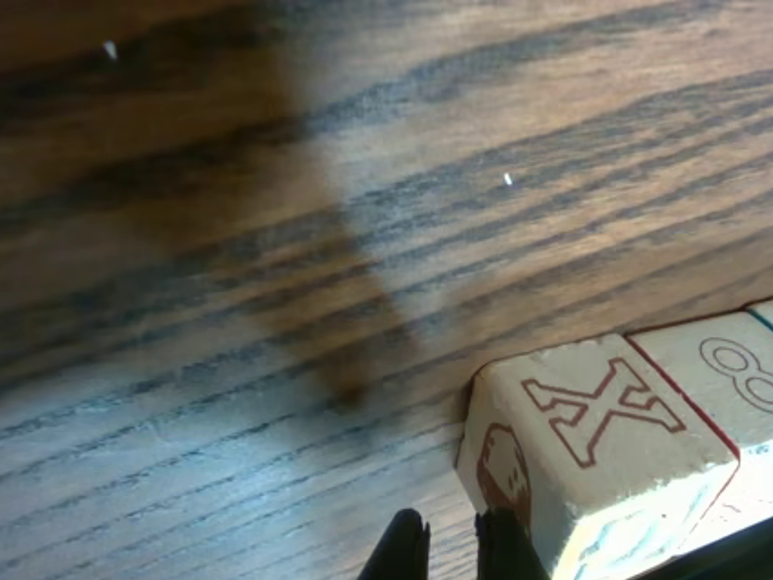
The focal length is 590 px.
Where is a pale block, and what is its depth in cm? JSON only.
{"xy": [626, 473], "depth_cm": 8.4}
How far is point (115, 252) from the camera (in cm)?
6.1
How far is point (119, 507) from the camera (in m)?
0.084
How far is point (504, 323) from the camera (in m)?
0.093
